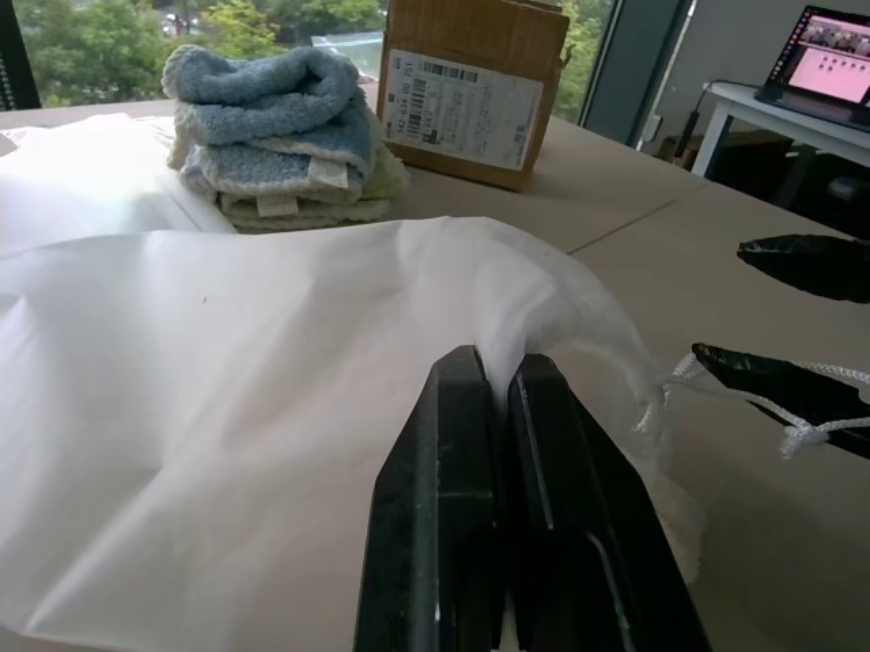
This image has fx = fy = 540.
Does the white shipping label come in narrower than 6 inches?
Answer:
Yep.
Measured from the camera's view, what's the offset of the brown cardboard box at (x=469, y=67) from the white shipping label at (x=454, y=109) in left/right, up/down and forward/back? (Unit: inches)
Answer:
0.4 inches to the right; 1.0 inches up; 0.8 inches back.
